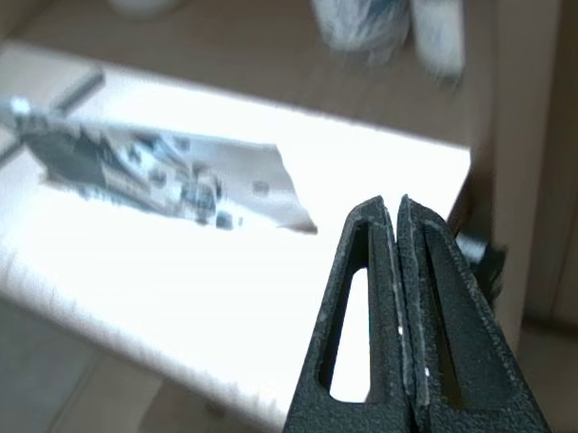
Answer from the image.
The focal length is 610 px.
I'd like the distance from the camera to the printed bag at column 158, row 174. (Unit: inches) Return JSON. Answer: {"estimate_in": 16.0}
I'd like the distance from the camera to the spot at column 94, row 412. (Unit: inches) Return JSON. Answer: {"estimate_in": 49.7}
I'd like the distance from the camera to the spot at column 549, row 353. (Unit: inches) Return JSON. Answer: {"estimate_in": 41.7}
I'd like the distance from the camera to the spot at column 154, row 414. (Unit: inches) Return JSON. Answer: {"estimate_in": 48.0}
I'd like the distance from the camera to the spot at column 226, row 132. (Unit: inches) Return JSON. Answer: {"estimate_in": 18.8}
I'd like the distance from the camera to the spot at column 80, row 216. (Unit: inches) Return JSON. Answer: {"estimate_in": 18.5}
